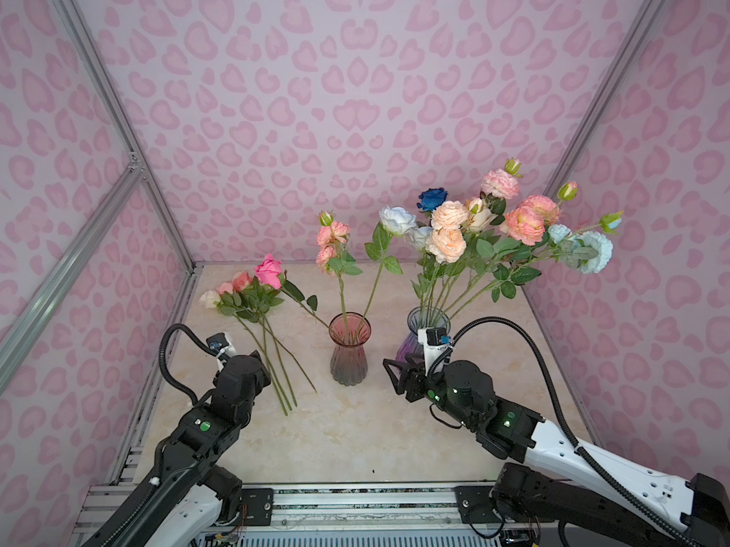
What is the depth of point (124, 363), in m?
0.915
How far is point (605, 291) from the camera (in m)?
0.883
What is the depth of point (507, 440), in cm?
53.3
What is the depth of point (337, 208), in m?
1.099
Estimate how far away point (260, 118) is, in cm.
89.7
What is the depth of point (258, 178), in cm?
102.1
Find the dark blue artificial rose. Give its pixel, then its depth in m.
(429, 199), 0.761 m
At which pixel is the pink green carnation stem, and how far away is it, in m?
(530, 223), 0.605 m
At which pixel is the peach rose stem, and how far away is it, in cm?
(446, 244), 66.6 cm
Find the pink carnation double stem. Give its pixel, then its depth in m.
(497, 185), 0.676 m
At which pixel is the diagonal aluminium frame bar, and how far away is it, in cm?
(129, 179), 88.6 cm
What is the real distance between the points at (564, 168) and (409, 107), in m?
0.481
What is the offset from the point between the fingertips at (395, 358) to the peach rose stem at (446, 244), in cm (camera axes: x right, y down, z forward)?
8.6, -23.9, -8.2
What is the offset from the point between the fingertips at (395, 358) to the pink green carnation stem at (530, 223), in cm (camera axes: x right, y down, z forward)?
21.4, -26.8, -14.3
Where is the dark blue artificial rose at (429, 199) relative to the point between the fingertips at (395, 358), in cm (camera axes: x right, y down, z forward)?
7.9, -35.1, 1.3
